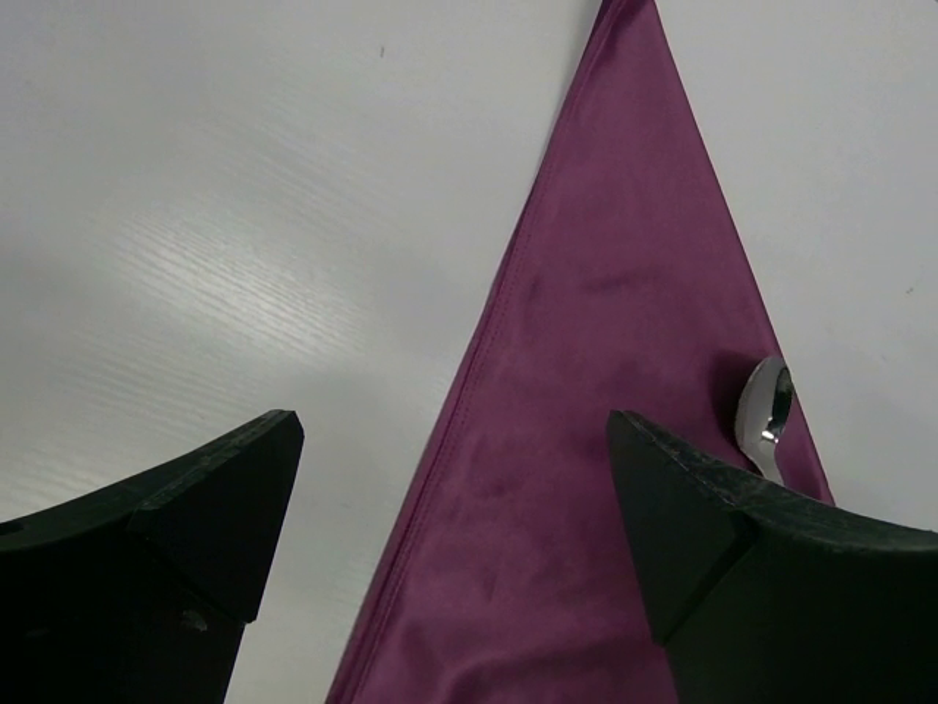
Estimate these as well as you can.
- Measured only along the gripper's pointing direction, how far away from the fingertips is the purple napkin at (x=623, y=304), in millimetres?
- Along the gripper's pointing direction, the purple napkin at (x=623, y=304) lies ahead of the fingertips by 146 mm.
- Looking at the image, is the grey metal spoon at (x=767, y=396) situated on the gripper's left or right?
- The grey metal spoon at (x=767, y=396) is positioned to the gripper's right.
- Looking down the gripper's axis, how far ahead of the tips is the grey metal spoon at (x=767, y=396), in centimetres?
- The remaining forward travel before the fingers are even with the grey metal spoon at (x=767, y=396) is 10.5 cm.
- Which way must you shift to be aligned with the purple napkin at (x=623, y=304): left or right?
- From the hand's current position, the purple napkin at (x=623, y=304) is to the right.
